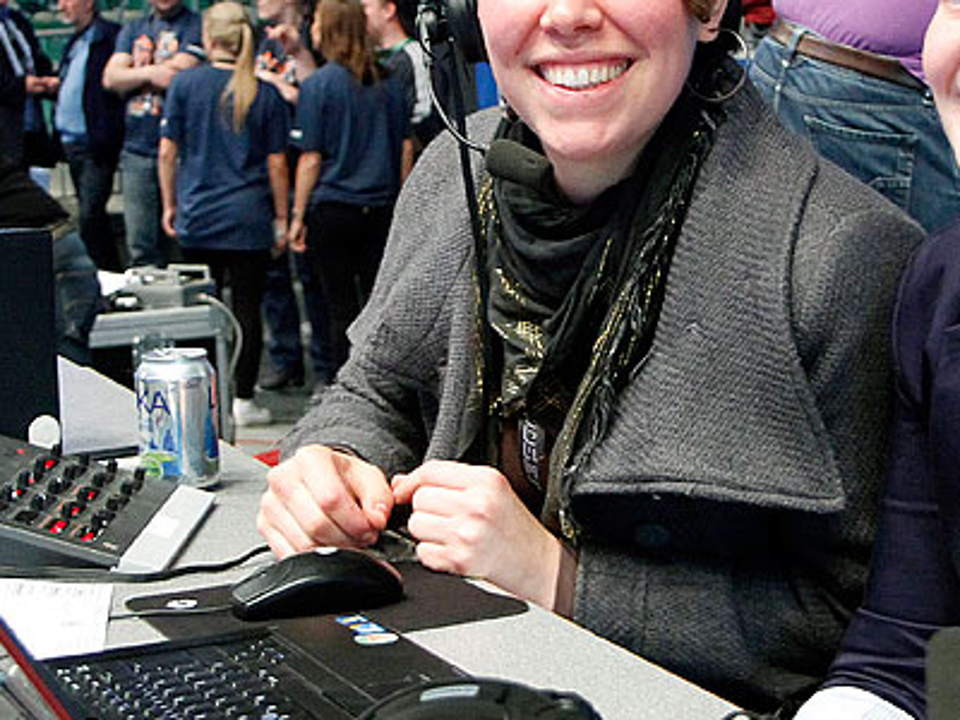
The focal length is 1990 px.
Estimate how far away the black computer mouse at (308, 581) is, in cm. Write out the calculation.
Endpoints: (231, 591), (402, 577)
Physical size: about 13.5 cm
Size in the image = sqrt((402 - 231)^2 + (591 - 577)^2) = 172 px
Depth = focal length * physical size / size in the image = 1990 * 13.5 / 172 = 156.2 cm
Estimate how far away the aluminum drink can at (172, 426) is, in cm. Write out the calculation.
Endpoints: (176, 347), (180, 483)
Physical size: about 14.4 cm
Size in the image = sqrt((180 - 176)^2 + (483 - 347)^2) = 136 px
Depth = focal length * physical size / size in the image = 1990 * 14.4 / 136 = 210.7 cm
